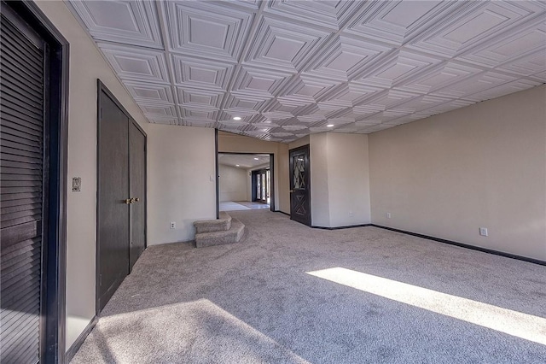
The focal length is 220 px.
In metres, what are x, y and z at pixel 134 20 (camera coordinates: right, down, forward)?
(-1.02, -1.19, 1.62)

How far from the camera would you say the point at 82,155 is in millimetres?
1624

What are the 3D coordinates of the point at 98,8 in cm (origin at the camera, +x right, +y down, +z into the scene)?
(-119, -118, 150)

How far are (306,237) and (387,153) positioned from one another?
275cm

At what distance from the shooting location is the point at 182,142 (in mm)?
4449

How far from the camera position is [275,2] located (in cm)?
151

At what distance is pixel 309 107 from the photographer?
3.57 metres

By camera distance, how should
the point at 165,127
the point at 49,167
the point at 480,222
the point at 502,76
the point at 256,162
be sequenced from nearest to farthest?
the point at 49,167, the point at 502,76, the point at 480,222, the point at 165,127, the point at 256,162

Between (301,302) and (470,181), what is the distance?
356 cm

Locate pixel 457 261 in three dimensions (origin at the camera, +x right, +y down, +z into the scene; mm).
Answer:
(2609, 1115, 3115)

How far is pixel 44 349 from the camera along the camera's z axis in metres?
1.25

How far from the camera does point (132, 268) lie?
299 cm

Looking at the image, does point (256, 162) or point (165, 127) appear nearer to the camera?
point (165, 127)

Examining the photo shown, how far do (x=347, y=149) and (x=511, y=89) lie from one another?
2.90m

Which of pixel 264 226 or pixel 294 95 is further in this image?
pixel 264 226

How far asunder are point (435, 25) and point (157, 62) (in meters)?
2.49

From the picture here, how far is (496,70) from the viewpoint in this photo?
249cm

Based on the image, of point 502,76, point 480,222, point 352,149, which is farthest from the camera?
point 352,149

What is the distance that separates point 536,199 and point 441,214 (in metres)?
1.26

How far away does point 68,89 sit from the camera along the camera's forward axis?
1419 millimetres

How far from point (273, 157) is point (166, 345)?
23.2 ft

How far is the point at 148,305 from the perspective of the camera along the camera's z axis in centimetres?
208

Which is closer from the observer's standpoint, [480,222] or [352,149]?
[480,222]
